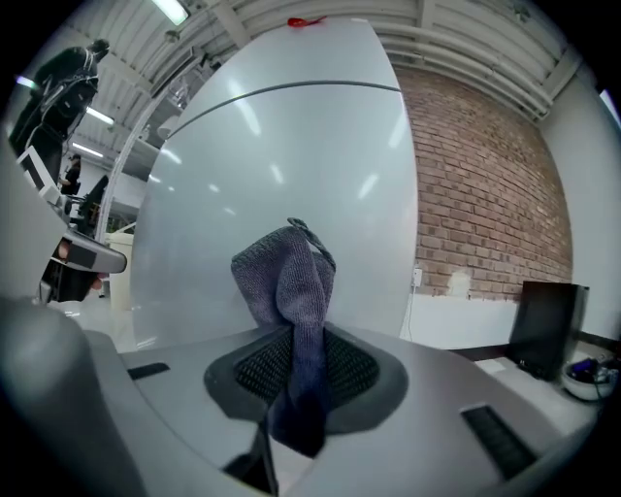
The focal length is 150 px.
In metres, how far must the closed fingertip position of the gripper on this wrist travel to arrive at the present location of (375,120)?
0.267

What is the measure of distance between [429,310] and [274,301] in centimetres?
78.6

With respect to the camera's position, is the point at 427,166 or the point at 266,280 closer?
the point at 266,280

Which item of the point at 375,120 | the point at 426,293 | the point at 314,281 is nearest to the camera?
the point at 314,281

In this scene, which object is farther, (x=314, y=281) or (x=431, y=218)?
(x=431, y=218)

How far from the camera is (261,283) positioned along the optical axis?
0.109 m

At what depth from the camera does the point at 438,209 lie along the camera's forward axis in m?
0.594

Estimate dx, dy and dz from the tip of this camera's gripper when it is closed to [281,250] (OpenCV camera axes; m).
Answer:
(-0.013, -0.053, 0.000)

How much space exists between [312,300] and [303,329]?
0.021 m

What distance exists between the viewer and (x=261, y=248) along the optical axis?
0.354ft

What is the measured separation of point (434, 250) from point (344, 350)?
2.570ft

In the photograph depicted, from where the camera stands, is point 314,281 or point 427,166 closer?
point 314,281

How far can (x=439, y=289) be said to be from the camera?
1.843 ft

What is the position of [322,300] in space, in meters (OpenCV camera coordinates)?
(0.010, 0.035, 0.098)

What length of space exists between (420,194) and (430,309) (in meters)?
0.575

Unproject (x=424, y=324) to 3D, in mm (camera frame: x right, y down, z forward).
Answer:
(552, 354, 545)

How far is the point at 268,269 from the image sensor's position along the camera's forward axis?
0.109 metres

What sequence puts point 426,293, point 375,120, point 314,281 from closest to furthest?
1. point 314,281
2. point 375,120
3. point 426,293

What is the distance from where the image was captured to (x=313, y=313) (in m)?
0.095

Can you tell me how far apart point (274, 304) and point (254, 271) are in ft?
0.099

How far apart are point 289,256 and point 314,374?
0.290ft

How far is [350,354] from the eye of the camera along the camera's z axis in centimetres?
7.1

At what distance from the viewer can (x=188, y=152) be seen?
0.558 feet

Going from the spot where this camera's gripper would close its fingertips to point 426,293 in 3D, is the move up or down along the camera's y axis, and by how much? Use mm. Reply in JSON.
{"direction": "down", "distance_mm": 154}

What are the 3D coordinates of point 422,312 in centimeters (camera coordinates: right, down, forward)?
(53.8, 29.2, 55.9)

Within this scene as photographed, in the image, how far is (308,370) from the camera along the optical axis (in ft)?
0.290

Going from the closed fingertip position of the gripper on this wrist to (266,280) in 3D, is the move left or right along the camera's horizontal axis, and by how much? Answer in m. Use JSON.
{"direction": "left", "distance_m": 0.025}
